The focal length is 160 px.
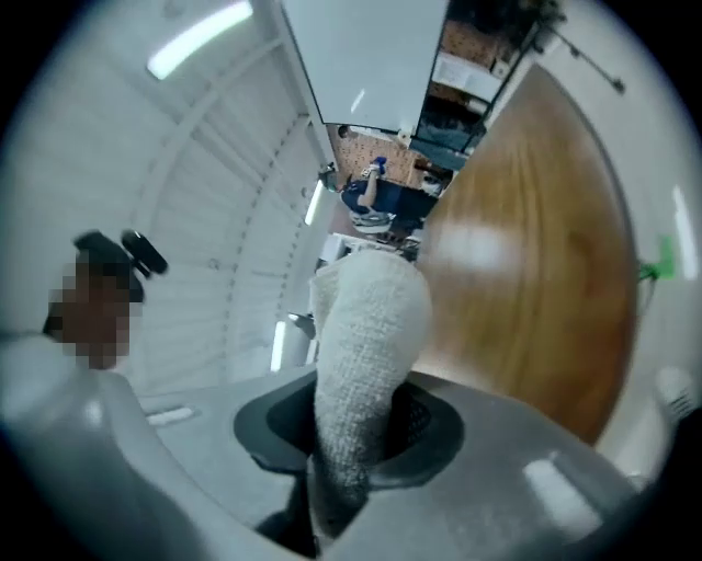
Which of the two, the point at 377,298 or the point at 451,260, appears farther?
the point at 451,260

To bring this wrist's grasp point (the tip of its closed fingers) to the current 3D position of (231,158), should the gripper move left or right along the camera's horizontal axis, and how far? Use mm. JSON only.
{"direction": "left", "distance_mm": 1521}

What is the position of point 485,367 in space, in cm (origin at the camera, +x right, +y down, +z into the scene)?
(14.7, 9.6, 14.4)

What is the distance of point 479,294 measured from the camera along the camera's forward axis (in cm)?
19.7

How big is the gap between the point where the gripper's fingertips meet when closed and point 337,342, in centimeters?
4.5

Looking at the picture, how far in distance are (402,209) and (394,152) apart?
230.6 centimetres

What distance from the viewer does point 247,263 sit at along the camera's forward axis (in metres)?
2.253

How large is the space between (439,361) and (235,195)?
267.6cm

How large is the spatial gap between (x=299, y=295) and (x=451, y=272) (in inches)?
166.29

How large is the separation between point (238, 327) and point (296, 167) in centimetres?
314.4

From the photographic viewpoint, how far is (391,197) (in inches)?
52.98

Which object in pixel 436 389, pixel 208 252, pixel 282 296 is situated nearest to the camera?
pixel 436 389

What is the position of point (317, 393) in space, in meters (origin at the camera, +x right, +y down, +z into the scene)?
(-0.018, 0.055, 0.072)

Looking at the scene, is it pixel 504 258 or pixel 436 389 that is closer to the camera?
pixel 436 389

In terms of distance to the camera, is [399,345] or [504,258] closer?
[399,345]

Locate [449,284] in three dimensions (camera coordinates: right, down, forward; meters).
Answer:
(0.189, 0.005, 0.302)

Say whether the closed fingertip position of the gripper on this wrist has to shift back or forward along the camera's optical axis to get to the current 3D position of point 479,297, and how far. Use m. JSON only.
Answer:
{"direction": "forward", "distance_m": 0.089}

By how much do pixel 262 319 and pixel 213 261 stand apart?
178.7 centimetres

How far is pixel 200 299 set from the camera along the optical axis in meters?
1.696

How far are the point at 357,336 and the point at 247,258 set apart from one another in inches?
107.29

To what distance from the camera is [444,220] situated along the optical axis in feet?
1.300

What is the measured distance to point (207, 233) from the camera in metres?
1.599

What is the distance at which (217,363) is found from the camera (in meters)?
2.108

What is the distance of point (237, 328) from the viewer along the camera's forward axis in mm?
2264

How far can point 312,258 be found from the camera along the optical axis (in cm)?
421.9

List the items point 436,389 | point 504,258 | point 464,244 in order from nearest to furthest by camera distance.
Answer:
point 436,389, point 504,258, point 464,244

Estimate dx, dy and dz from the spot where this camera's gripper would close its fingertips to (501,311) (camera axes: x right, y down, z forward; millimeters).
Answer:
(171, -20, 40)
